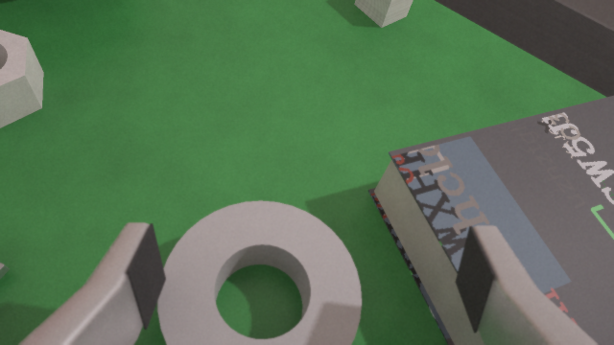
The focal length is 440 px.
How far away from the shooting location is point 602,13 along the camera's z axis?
107.3 centimetres

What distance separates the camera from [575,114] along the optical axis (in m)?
0.20

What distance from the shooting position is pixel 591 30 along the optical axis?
3.524 feet

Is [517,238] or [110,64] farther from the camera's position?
[110,64]

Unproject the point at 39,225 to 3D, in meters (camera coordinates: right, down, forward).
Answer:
(-0.100, 0.020, 0.164)

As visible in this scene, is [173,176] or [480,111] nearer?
[173,176]

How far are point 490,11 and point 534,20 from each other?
0.378ft

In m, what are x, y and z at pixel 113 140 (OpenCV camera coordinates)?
(-0.084, -0.014, 0.190)

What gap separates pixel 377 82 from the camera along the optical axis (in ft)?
0.77

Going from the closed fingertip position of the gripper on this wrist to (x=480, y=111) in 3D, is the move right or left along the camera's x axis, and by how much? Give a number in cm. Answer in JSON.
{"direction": "right", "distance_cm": 9.2}

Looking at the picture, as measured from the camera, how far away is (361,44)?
0.25 metres

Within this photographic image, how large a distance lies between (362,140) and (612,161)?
0.353ft

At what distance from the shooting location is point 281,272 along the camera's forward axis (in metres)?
0.17

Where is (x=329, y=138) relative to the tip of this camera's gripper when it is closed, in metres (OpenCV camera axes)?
(0.010, -0.041, 0.075)

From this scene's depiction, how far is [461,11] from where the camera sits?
48.83 inches

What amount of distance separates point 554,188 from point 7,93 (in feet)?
0.73

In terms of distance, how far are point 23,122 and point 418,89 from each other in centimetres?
19.0

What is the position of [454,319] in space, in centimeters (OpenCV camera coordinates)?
(5.4, 5.4, 15.9)

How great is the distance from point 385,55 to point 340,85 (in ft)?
0.13

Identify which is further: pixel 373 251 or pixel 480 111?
pixel 480 111

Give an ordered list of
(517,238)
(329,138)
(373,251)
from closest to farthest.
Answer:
(517,238)
(373,251)
(329,138)

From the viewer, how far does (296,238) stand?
157 millimetres

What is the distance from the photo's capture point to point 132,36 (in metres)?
0.23

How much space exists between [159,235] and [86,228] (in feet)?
0.09

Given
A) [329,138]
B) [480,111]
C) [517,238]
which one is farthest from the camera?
[480,111]

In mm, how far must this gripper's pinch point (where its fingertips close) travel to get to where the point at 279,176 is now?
65
